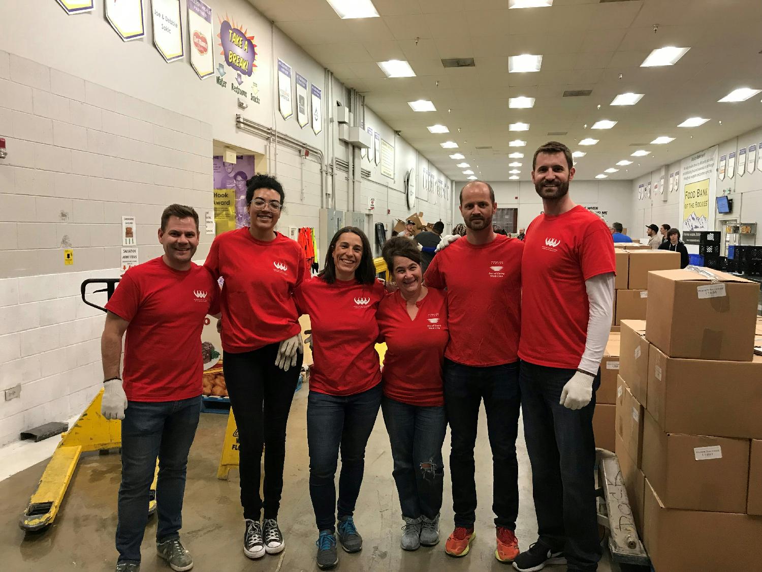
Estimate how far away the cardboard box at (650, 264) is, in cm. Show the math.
Edge pixels: (628, 266), (680, 266)
Real size ~ 36.0 cm
Apparent size = 680 - 628 = 52 px
Focal length ~ 500 px
Depth = focal length * real size / apparent size = 500 * 36.0 / 52 = 346.2 cm
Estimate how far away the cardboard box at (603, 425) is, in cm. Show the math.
Edge pixels: (603, 404), (603, 449)
Real size ~ 27.8 cm
Apparent size = 449 - 404 = 45 px
Depth = focal length * real size / apparent size = 500 * 27.8 / 45 = 308.9 cm
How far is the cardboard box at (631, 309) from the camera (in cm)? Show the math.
Edge pixels: (618, 289), (618, 325)
Real size ~ 25.0 cm
Apparent size = 325 - 289 = 36 px
Depth = focal length * real size / apparent size = 500 * 25.0 / 36 = 347.2 cm
